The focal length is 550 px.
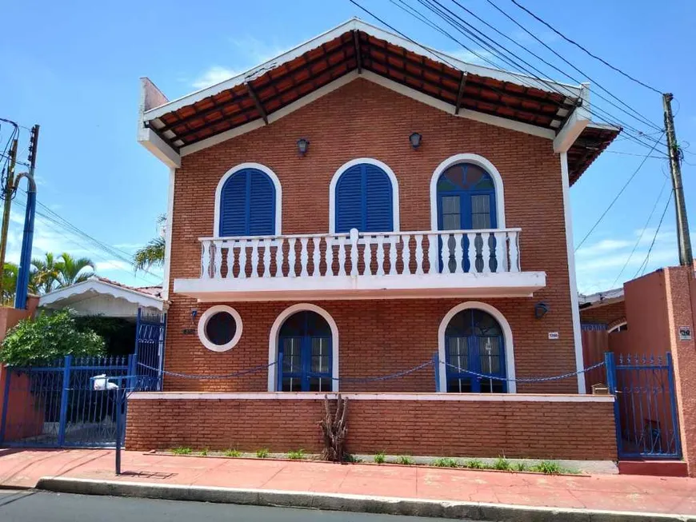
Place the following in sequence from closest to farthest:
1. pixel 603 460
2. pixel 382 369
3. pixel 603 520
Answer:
pixel 603 520, pixel 603 460, pixel 382 369

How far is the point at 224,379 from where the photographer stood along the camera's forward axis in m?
10.6

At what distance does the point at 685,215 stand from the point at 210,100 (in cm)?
966

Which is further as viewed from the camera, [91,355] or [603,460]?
[91,355]

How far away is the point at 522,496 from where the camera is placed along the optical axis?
6867 mm

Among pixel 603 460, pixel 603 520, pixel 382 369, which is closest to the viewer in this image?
pixel 603 520

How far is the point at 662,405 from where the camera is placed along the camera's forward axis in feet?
30.2

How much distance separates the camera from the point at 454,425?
28.5 ft

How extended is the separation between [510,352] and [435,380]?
4.98 ft

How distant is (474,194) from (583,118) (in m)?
2.38

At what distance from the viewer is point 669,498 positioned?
275 inches

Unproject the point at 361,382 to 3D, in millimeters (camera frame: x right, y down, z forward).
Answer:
(248, 2280, 10281)

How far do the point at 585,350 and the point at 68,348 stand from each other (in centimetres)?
1059

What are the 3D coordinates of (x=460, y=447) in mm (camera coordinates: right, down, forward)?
(1768, 2932, 8625)

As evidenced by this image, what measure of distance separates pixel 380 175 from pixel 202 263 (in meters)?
3.91

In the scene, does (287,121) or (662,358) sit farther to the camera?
(287,121)

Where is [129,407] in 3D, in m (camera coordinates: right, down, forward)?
(-3.78, 2.53, 9.48)

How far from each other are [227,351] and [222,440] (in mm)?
1991

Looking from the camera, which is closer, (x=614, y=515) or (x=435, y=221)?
(x=614, y=515)

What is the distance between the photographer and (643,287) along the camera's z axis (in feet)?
32.3

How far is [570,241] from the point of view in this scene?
34.0 ft

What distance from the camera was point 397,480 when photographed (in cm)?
756

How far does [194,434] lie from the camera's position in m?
9.25
